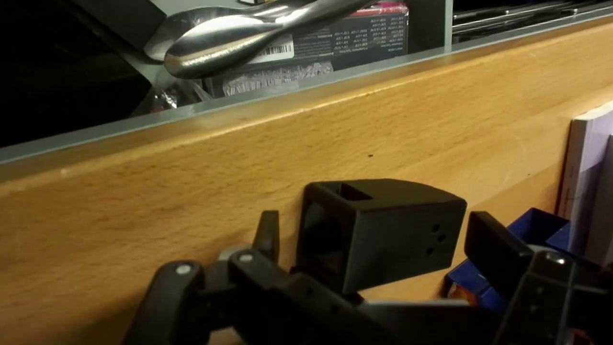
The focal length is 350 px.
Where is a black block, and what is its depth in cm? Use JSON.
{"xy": [381, 224], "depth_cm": 16.8}
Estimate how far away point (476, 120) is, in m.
0.253
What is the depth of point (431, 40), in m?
0.351
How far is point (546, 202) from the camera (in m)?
0.357
